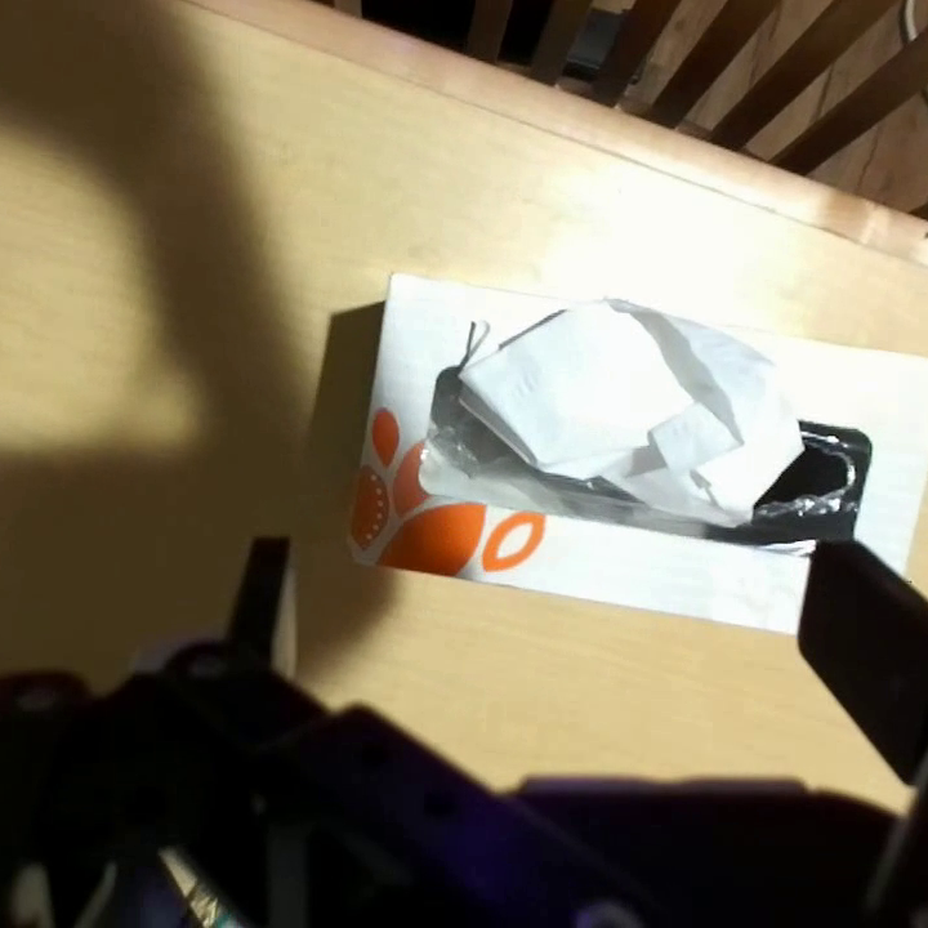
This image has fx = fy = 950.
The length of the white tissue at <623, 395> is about 4.8 inches.
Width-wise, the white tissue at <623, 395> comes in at 2.5 inches.
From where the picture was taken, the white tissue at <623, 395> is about 13.5 inches away.
